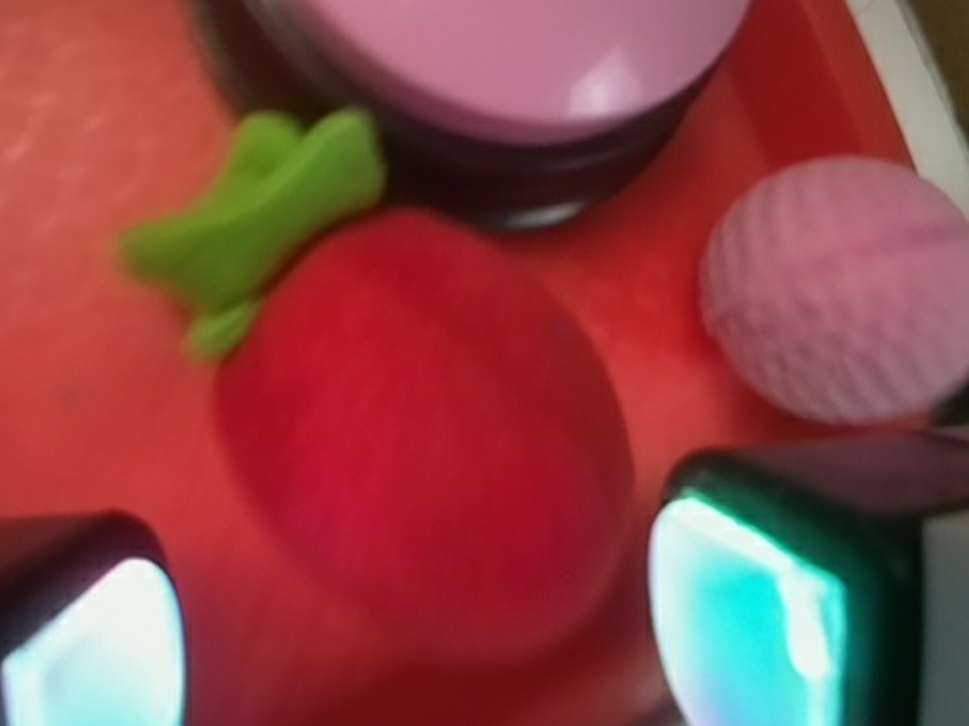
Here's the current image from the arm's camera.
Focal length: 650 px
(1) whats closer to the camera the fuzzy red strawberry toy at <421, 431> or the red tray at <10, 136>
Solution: the fuzzy red strawberry toy
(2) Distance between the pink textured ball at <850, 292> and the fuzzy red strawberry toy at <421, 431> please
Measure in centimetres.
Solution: approximately 6 cm
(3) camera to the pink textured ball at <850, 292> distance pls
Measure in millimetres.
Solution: approximately 83 mm
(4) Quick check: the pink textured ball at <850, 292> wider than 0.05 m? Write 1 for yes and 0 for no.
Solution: 0
